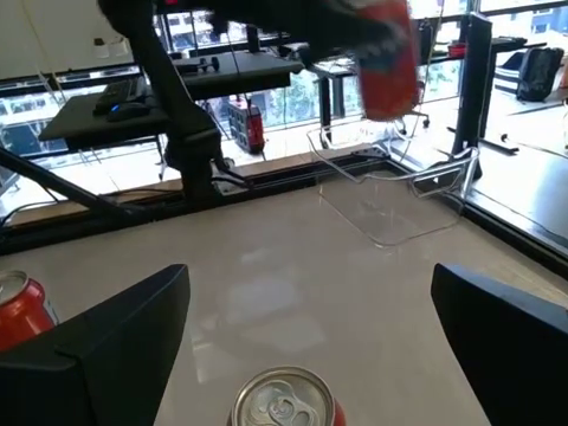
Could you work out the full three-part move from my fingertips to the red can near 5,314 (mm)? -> 230 millimeters to the left, 127 millimeters down and 160 millimeters forward, relative to the hand.
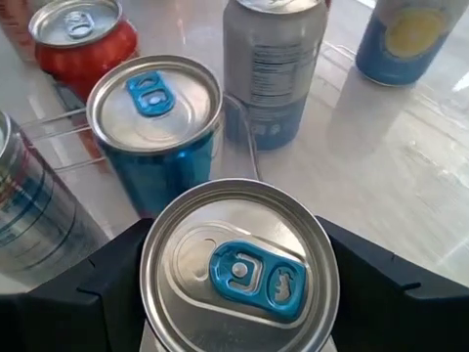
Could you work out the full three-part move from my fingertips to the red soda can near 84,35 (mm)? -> 78 millimeters to the left, 67 millimeters up and 101 millimeters forward, relative to the hand.
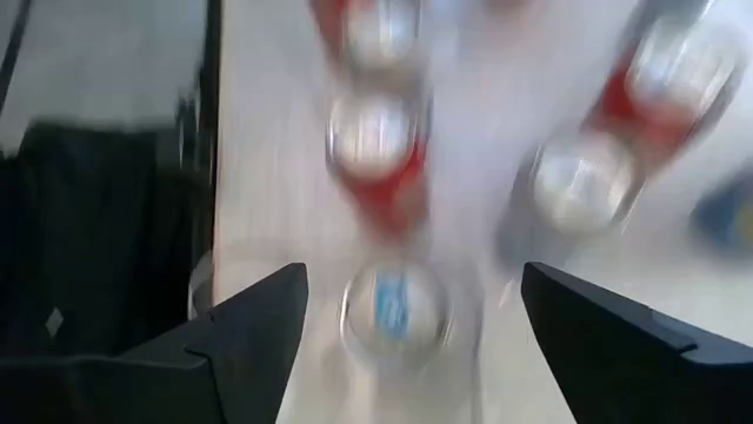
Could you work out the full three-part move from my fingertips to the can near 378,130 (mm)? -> 14 millimeters to the left, 20 millimeters up and 141 millimeters forward, relative to the hand.
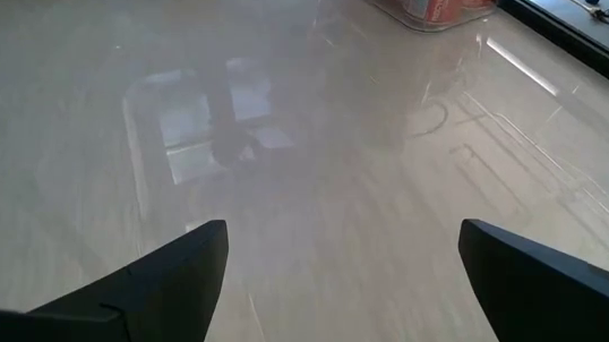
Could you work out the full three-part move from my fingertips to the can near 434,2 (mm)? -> 123 millimeters to the right, 88 millimeters up and 351 millimeters forward, relative to the hand.
